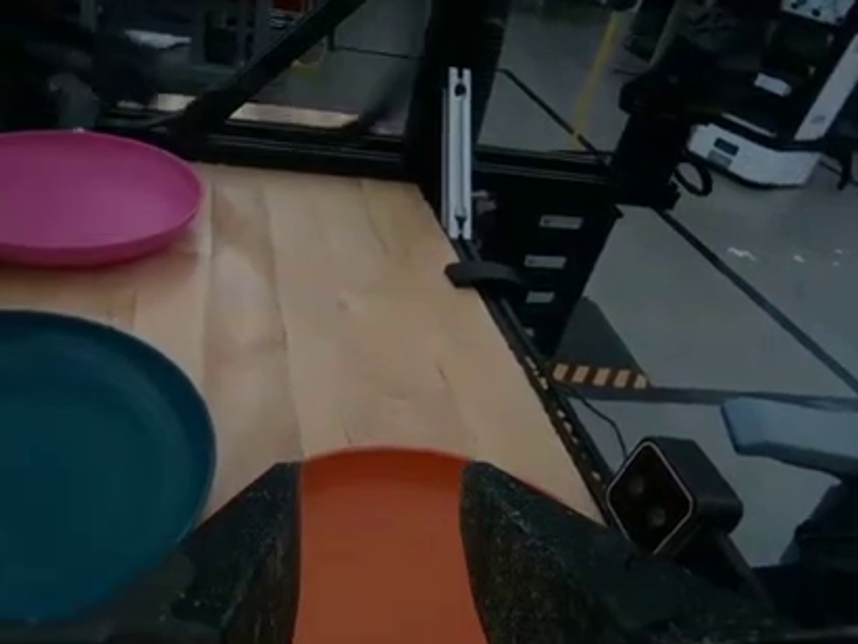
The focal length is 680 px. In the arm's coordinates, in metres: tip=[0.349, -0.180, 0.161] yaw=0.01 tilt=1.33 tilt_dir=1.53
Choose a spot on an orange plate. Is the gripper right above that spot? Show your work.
Orange plate: pixel (375, 605)
Going straight down, the gripper lands: below the picture
Gap right in the picture ~ 0.037 m
Gap up in the picture ~ 0.099 m
Picture right, in the arm's axes = (cos(yaw), sin(yaw)) = (cos(0.01), sin(0.01)) = (1.000, 0.010)
Picture up, in the arm's axes = (-sin(yaw), cos(yaw)) = (-0.010, 1.000)
Move = gap right * picture right + gap up * picture up = 0.037 * (1.000, 0.010) + 0.099 * (-0.010, 1.000) = (0.036, 0.099) m
New position = tip + move = (0.349, -0.180) + (0.036, 0.099) = (0.385, -0.081) m
Length of the move = sqrt(0.036**2 + 0.099**2) = 0.105 m
Lined up (within 0.02 m)? 0.105 >= 0.02, so no
